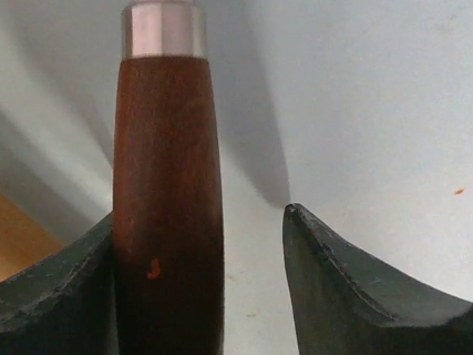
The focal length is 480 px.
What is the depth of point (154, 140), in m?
0.107
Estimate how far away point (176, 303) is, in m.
0.107
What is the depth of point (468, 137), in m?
0.138
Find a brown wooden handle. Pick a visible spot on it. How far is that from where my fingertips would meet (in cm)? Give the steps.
Where the fingertips would meet: pixel (208, 213), depth ≈ 14.9 cm
Brown wooden handle: pixel (166, 188), depth ≈ 10.7 cm
Ahead = object depth − fingertip depth = 10.7 − 14.9 = -4.2 cm
Right of the fingertips ≈ -0.9 cm
Down from the fingertips ≈ -1.1 cm
Total distance = √(ahead² + right² + down²) = √((-4.2)² + (-0.9)² + (-1.1)²) = 4.4 cm
